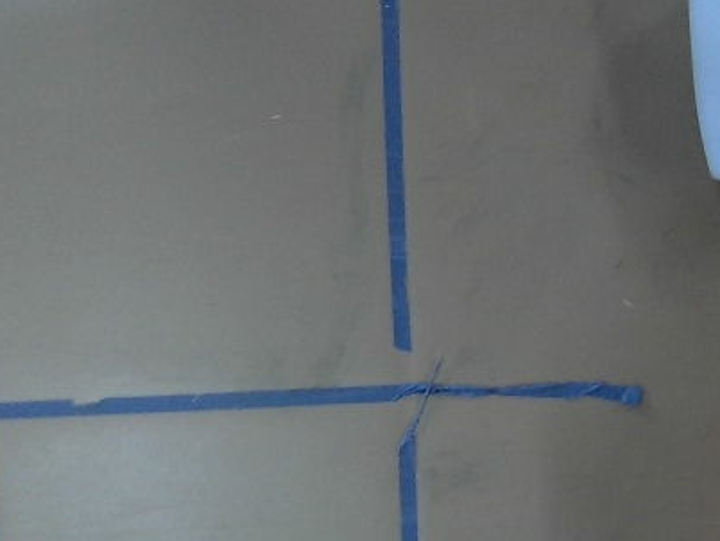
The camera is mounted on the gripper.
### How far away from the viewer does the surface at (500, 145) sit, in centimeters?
46.7 centimeters or so.

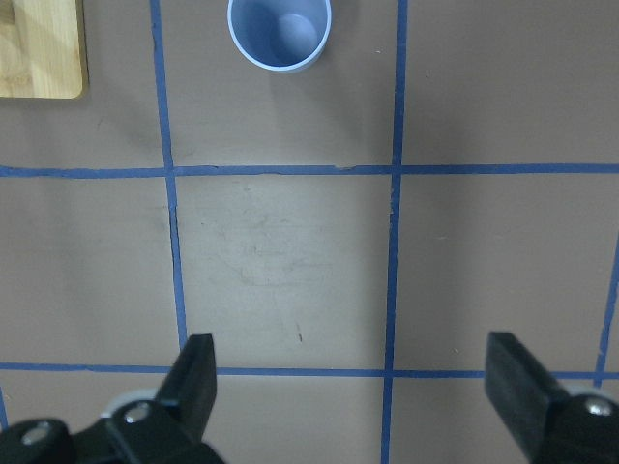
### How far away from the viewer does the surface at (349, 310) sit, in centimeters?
50.1 centimeters or so.

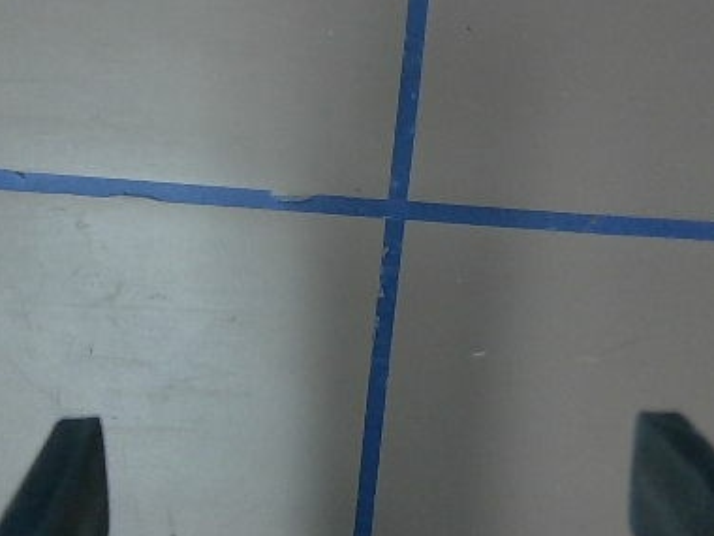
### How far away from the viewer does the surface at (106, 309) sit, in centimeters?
44.2 centimeters or so.

